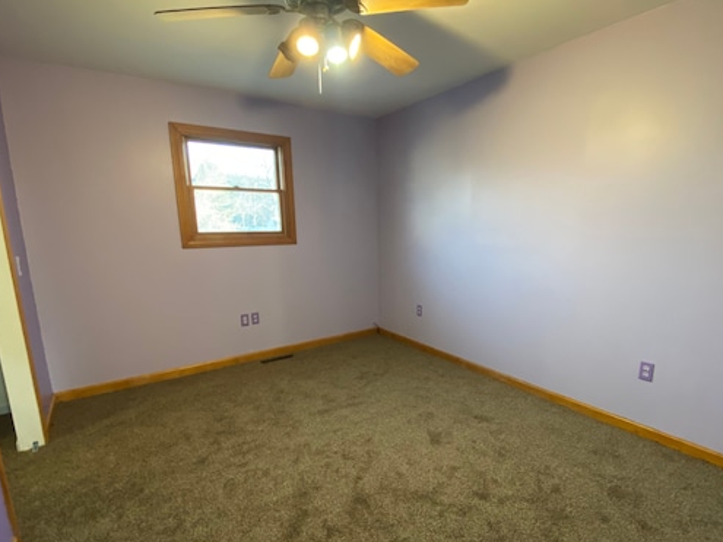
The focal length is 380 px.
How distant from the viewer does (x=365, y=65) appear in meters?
2.74

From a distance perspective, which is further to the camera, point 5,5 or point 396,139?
point 396,139

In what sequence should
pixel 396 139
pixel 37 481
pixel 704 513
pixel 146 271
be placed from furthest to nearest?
pixel 396 139
pixel 146 271
pixel 37 481
pixel 704 513

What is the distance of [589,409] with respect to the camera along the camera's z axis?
95.1 inches

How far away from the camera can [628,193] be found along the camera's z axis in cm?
220

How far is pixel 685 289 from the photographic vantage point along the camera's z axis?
6.55 feet

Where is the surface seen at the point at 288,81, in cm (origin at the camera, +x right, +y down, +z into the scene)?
(-54, -141, 303)

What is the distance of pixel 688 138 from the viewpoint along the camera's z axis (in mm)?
1959

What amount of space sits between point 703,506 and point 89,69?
440cm

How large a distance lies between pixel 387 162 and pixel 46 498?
360 cm

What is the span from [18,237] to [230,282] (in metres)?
1.41

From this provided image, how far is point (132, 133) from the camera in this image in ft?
9.86

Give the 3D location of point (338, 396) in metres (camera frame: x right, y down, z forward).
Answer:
(-0.17, 0.95, 2.79)

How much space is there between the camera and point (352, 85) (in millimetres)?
3133

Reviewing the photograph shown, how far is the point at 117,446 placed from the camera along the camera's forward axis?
223 centimetres

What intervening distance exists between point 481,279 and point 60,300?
3.19m

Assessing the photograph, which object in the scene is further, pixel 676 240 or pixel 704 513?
pixel 676 240

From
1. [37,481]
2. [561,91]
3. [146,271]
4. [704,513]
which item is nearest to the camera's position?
[704,513]

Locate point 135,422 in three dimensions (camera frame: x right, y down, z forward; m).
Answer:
(-1.49, 1.01, 2.50)

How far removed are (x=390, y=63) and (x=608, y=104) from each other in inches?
52.0

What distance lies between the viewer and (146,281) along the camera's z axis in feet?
10.3

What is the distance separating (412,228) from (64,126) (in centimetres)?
279

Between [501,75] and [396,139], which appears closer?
[501,75]
